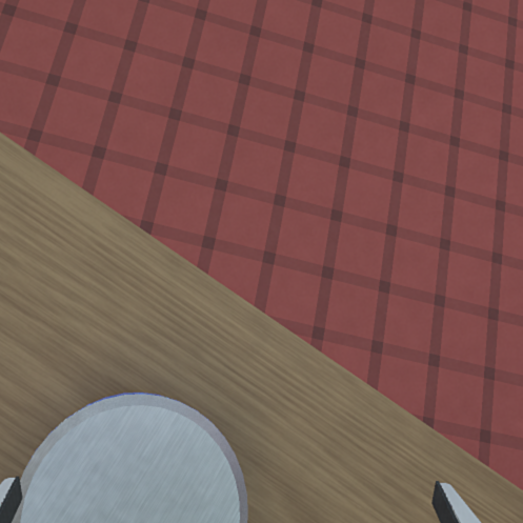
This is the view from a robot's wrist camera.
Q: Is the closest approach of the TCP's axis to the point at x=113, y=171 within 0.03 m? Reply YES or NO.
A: NO
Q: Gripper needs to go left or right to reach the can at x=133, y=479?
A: left
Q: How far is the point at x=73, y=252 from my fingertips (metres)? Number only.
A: 0.143
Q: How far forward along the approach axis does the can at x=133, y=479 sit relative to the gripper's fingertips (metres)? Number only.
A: 0.048
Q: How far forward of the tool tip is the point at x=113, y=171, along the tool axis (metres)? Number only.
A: 0.148
